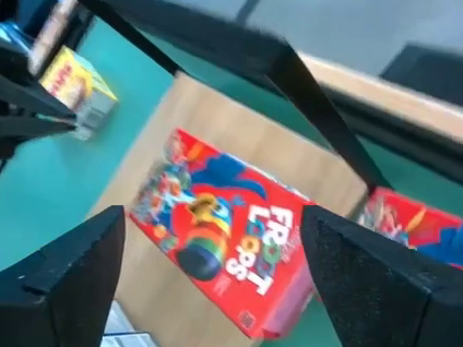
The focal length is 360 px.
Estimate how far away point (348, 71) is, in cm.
27.2
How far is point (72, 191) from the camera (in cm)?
45.2
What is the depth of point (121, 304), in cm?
28.7
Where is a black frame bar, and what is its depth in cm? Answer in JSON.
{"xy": [257, 56], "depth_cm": 10.0}
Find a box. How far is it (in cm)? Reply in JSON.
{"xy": [215, 211], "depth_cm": 20.9}
